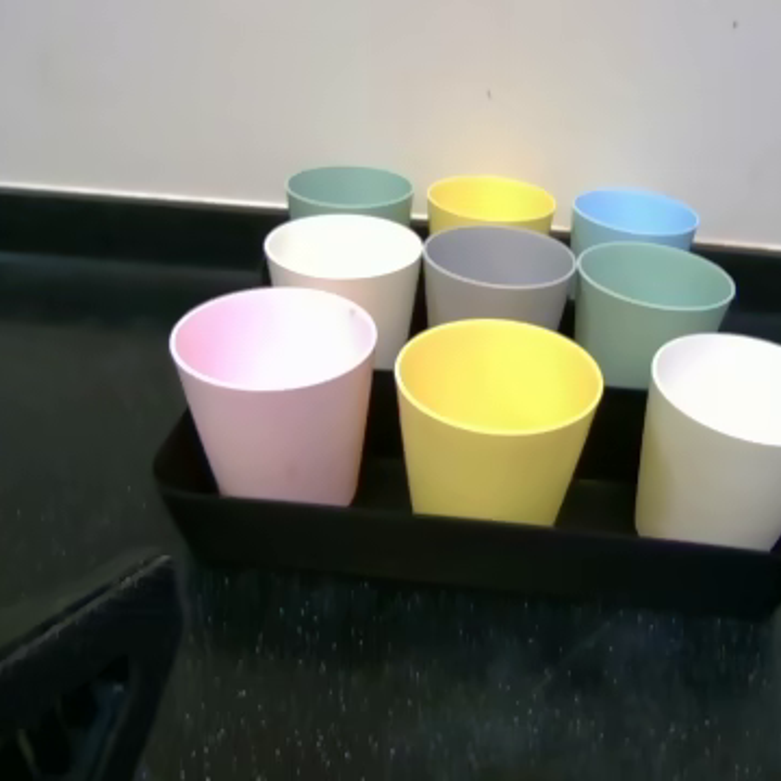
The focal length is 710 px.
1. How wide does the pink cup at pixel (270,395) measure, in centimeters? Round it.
About 7 cm.
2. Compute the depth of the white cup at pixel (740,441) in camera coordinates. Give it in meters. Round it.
About 0.24 m.
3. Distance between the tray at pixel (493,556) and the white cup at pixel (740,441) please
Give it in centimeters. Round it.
About 10 cm.
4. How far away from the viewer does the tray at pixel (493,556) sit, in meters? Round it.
About 0.27 m.
